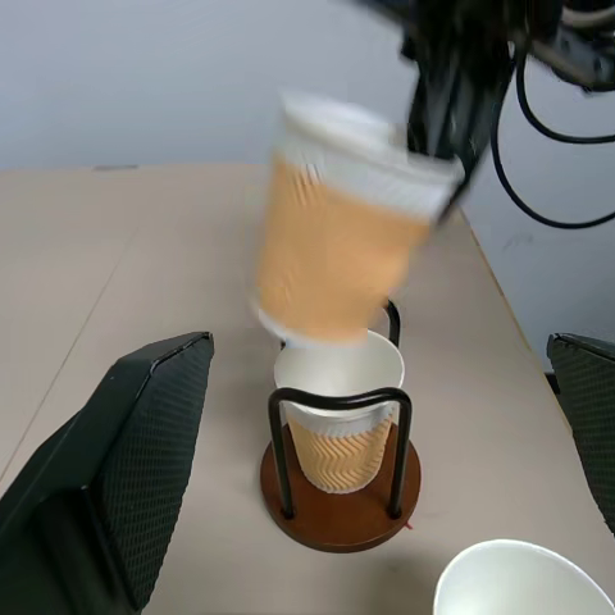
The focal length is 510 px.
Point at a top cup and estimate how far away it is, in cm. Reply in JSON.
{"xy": [356, 199], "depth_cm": 18.5}
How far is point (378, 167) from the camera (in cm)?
17.7
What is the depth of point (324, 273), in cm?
20.8
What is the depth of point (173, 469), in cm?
8.1
